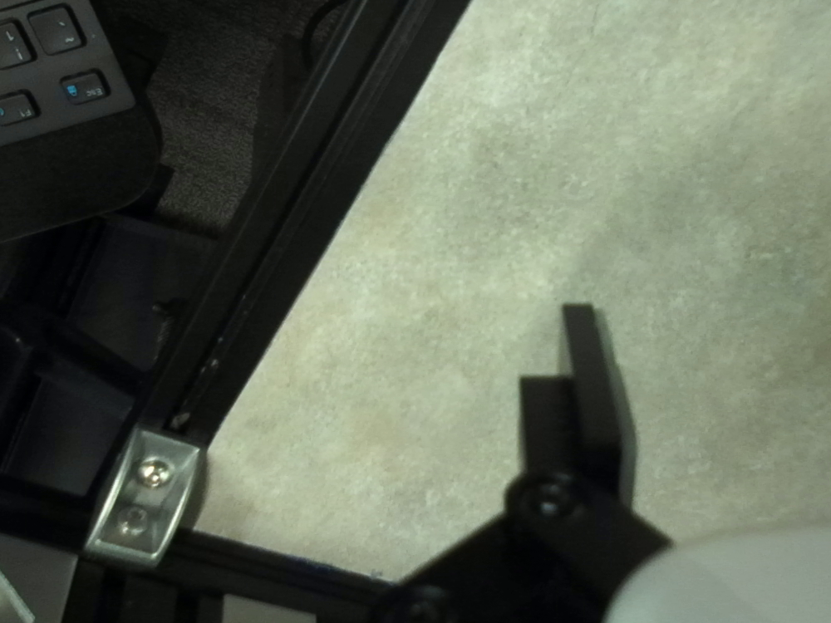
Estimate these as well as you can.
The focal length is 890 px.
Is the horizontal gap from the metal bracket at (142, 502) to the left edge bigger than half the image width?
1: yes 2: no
2

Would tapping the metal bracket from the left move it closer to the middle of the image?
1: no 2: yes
2

